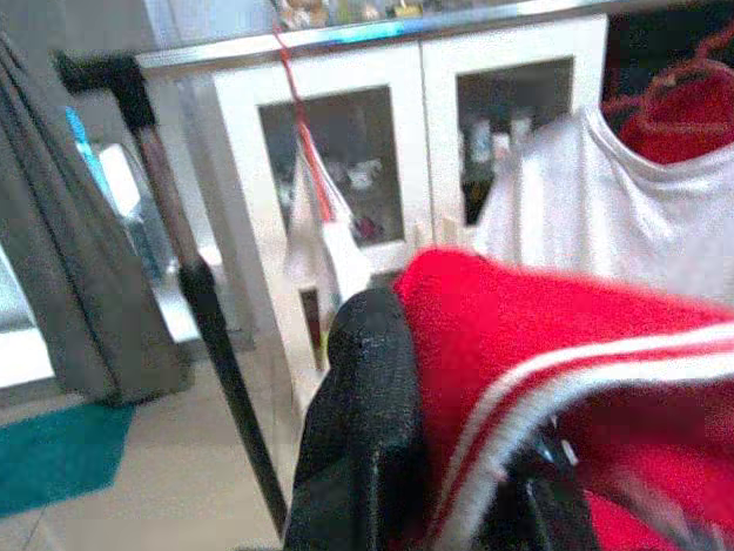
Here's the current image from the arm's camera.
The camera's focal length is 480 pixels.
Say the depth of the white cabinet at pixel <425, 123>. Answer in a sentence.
I'd say 91.1 centimetres.

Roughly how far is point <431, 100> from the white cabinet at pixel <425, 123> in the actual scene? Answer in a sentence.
The distance is about 4.4 centimetres.

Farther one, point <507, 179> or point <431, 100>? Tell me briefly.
Looks like point <431, 100>.

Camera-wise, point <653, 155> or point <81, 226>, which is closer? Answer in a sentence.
Pretty sure it's point <653, 155>.

